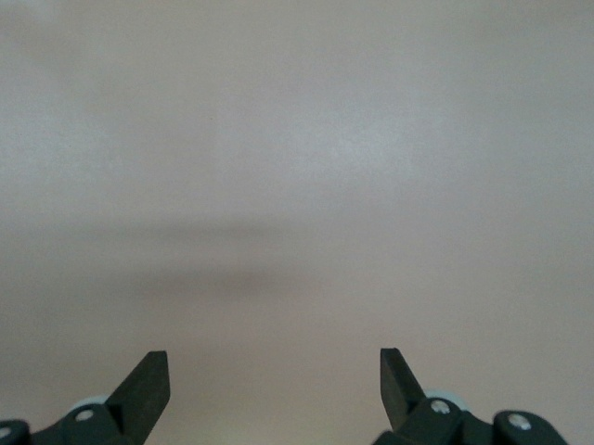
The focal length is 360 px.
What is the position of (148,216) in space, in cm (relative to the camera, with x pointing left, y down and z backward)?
(26.2, -1.3, -62.0)

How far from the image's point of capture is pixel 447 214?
0.620 meters

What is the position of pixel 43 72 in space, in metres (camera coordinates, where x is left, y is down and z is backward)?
(0.425, -0.251, -0.590)

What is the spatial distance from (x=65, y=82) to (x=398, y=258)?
0.637 m

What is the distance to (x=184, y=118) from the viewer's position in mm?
599

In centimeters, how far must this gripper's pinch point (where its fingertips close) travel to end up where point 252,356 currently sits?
52.4

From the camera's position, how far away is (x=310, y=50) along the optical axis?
58.7 centimetres

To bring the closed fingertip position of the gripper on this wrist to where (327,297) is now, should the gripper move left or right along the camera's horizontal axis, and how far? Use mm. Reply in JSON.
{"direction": "right", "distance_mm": 60}

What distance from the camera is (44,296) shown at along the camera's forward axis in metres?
0.635

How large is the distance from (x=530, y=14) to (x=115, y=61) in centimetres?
68.4

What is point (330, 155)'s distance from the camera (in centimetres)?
60.7

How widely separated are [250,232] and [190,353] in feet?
0.819

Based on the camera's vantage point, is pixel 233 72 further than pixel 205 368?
No

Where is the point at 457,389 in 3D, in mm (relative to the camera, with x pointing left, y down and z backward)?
(-292, 307, -659)

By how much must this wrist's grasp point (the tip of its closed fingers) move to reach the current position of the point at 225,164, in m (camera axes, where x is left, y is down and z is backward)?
(0.113, -0.161, -0.445)

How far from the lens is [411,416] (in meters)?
0.109

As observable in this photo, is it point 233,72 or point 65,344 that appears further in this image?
point 65,344

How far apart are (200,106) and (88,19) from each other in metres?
0.226

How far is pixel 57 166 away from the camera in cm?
60.9

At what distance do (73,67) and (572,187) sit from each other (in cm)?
86.8

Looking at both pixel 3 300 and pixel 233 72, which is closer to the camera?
pixel 233 72

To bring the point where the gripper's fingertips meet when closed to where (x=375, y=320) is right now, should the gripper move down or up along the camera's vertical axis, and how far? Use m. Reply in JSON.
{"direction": "down", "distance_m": 0.113}

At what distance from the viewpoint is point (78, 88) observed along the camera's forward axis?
1.947 feet

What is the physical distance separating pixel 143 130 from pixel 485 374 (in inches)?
29.44

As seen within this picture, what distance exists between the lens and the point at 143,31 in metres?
0.583
